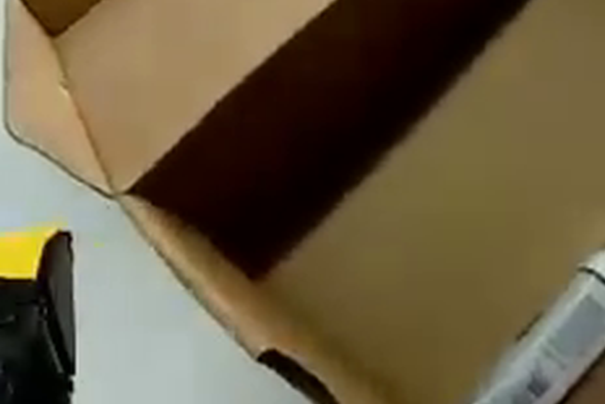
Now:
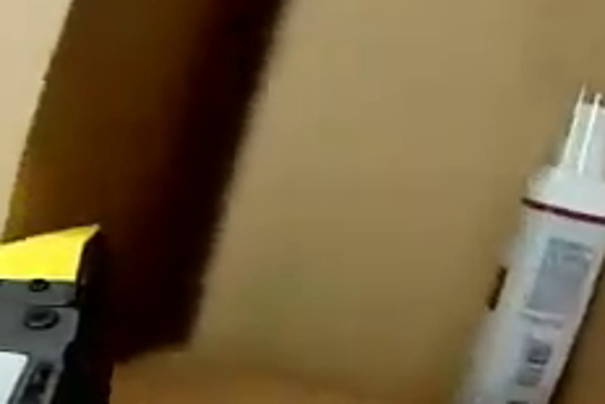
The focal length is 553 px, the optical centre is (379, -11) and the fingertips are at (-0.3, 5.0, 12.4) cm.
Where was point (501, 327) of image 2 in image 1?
[519, 356]
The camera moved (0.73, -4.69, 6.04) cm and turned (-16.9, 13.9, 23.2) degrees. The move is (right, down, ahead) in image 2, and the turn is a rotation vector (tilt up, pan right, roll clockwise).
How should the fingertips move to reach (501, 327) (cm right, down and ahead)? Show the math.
In image 1: (519, 356)
Lens distortion: noticeable, but triangulation still works here
With the camera's turn undone = (519, 356) rotated by (16.9, -13.9, -23.2) degrees = (458, 103)
Parallax in y = 103 - 327 = -224 px
Pixels from centre = 103 - (-11) = 114 px
Depth = (focal length * move down - pixels from centre * move ahead) / parallax = (553 * (-4.69) - 114 * 6.04) / (-224) = (-2593.57 - 688.56) / (-224) = -3282.13 / (-224) = 14.7 cm
Right of the camera: about 3.8 cm
Down from the camera: about 10.6 cm
From the fingertips = (right, down, depth) - fingertips = (3.8, 10.6, 14.7) - (-0.3, 5.0, 12.4) = (4.1, 5.6, 2.3) cm
Would the fingertips close on that exact spot? no
